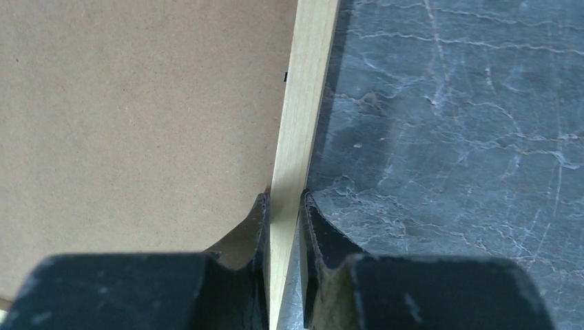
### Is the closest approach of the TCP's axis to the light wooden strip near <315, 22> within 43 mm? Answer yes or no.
No

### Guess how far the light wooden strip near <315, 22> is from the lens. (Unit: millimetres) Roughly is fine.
~121 mm

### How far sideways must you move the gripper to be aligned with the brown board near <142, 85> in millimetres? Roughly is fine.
Left 71 mm

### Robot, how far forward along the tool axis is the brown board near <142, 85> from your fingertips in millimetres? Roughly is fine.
~41 mm

